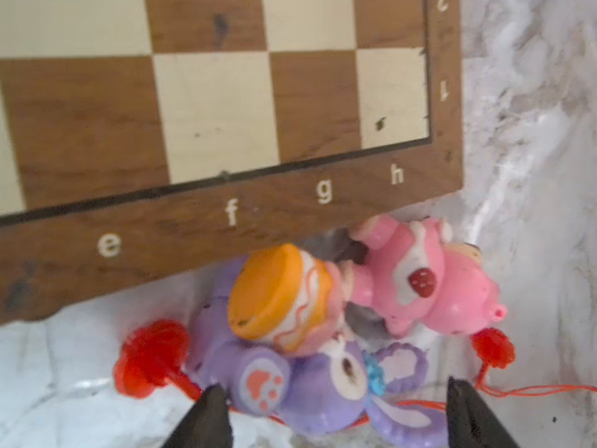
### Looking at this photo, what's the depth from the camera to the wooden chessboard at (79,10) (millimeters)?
Close to 78 millimeters.

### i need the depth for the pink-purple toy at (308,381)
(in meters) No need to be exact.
Estimated at 0.11 meters.

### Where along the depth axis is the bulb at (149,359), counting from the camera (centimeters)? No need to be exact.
11 centimeters, roughly.

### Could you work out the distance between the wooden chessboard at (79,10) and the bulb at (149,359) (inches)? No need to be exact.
I'd say 3 inches.

